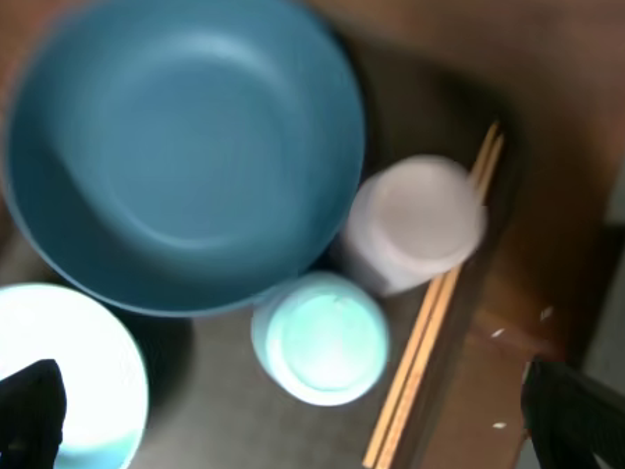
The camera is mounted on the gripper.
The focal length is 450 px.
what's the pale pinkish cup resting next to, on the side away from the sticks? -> it's next to the big dark blue dish.
Depth ordering question: the spot at <567, 178> in front of the spot at <138, 377> relative to the camera? -> no
Determine whether the light blue cup at <320, 337> is located at a distance greater than 45 centimetres from the camera. -> no
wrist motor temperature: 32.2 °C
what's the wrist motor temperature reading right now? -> 32.2 °c
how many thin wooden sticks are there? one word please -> two
Estimate the camera's range to the whitish cup at <418, 221>. -> The estimated depth of the whitish cup at <418, 221> from the camera is 22.2 centimetres.
What is the distance between the camera and the dark blue dish at <180, 149>? -> Looking through the camera, the dark blue dish at <180, 149> is about 29.7 centimetres away.
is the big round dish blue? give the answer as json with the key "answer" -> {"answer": "yes"}
